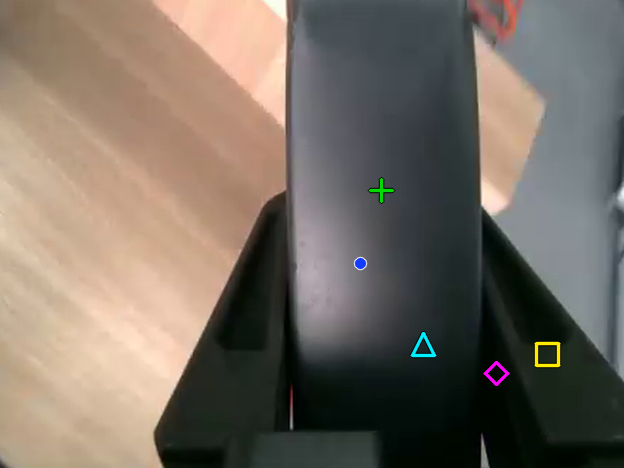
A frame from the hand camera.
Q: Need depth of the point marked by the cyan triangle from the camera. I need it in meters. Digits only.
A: 0.085
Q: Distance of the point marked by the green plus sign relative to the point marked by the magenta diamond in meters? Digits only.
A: 0.040
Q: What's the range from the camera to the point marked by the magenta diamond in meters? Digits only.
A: 0.085
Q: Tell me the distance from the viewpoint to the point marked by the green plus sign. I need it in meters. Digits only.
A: 0.084
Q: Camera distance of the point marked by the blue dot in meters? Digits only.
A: 0.084
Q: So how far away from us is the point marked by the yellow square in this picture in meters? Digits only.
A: 0.078
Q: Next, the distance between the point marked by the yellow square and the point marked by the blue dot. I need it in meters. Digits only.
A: 0.035
